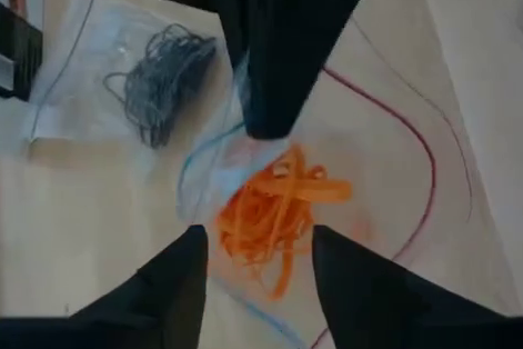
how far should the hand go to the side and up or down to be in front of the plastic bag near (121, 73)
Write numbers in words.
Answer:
Left by twelve centimetres and up by three centimetres.
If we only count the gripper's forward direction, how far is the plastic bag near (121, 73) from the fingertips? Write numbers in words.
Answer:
Twenty-six centimetres.
